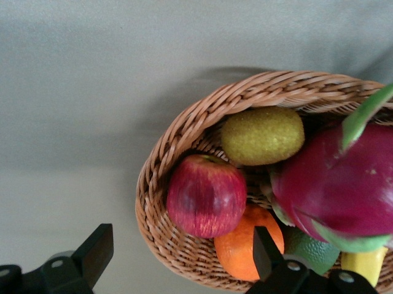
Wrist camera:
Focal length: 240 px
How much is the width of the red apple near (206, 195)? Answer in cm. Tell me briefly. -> The red apple near (206, 195) has a width of 6.7cm.
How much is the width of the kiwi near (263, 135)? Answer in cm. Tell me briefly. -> The kiwi near (263, 135) has a width of 4.5cm.
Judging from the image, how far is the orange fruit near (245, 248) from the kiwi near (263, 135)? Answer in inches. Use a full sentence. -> The actual distance between the orange fruit near (245, 248) and the kiwi near (263, 135) is close to 4.4in.
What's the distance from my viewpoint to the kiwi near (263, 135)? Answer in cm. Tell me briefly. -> From the lens, the kiwi near (263, 135) is about 17.8cm away.
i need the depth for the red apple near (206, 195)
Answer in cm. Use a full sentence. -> Looking through the camera, the red apple near (206, 195) is about 18.4cm away.
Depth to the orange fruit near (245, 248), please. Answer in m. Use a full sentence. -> Seen from the camera, the orange fruit near (245, 248) lies at a depth of 0.221m.
